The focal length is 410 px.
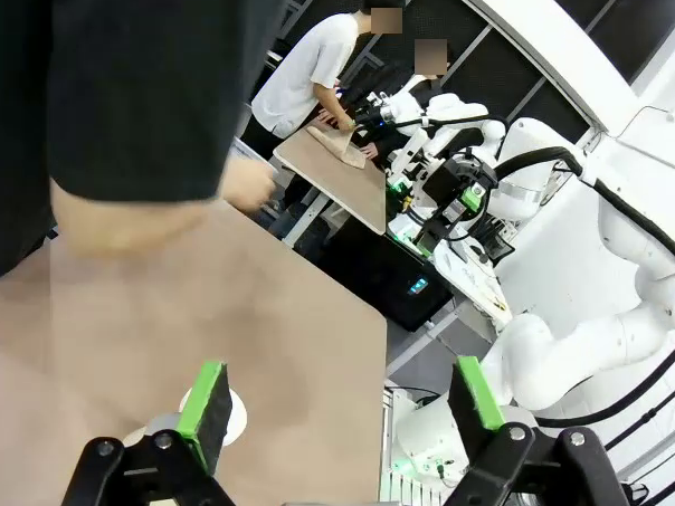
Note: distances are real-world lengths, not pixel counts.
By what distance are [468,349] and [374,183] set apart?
200.5 cm

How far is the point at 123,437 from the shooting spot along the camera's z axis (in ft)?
1.186

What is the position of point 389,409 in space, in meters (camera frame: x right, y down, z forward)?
(0.122, 0.368, 0.898)

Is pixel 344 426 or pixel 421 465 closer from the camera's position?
pixel 344 426

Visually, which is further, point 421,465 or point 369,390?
point 421,465

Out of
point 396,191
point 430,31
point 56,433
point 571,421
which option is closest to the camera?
point 56,433

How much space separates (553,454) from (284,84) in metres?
2.148

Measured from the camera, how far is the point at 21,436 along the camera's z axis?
0.279 metres

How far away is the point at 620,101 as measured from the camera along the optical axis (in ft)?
12.084

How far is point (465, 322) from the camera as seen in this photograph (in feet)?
12.700

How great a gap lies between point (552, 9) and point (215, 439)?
493.6 cm

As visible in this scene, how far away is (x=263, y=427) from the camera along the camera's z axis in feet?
1.628

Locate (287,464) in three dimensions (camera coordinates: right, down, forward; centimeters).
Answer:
(-6.5, 27.4, 47.4)

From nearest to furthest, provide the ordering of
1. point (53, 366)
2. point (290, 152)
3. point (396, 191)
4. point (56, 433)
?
point (56, 433) → point (53, 366) → point (290, 152) → point (396, 191)

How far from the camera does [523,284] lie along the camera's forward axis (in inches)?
151.83

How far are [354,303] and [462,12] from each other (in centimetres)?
443.4

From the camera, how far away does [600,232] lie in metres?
0.622

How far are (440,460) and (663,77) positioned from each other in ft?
16.560

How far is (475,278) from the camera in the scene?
80.80 inches

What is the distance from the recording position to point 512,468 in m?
0.087

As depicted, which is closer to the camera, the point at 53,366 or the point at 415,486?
the point at 53,366

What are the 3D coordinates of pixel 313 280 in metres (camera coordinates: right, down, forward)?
(-0.051, 0.059, 0.854)

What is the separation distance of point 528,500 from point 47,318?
110.3 centimetres
